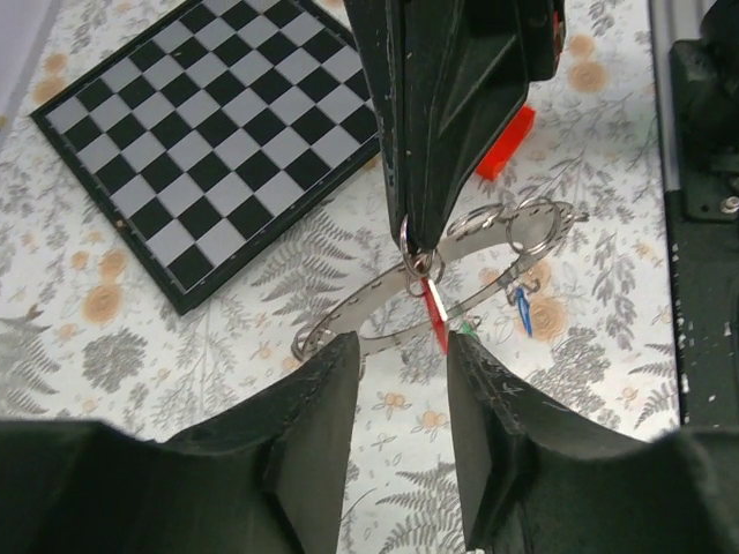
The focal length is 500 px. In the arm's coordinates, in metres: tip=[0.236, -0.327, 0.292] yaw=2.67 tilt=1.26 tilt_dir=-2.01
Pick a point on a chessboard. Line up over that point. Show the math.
Chessboard: pixel (210, 132)
Spot straight below the gripper: (441, 430)
Error right in the image: about -0.225 m
Error up in the image: about 0.292 m
Image right, in the arm's axes = (cos(yaw), sin(yaw)) = (cos(2.67), sin(2.67)) = (-0.891, 0.454)
Image up, in the arm's axes = (-sin(yaw), cos(yaw)) = (-0.454, -0.891)
Move = error right * image right + error up * image up = -0.225 * (-0.891, 0.454) + 0.292 * (-0.454, -0.891) = (0.068, -0.362) m
Target = tip + move = (0.236, -0.327) + (0.068, -0.362) = (0.304, -0.689) m
Length of the move = sqrt(0.068^2 + (-0.362)^2) = 0.368 m
Lined up already (within 0.02 m)? 0.368 >= 0.02, so no
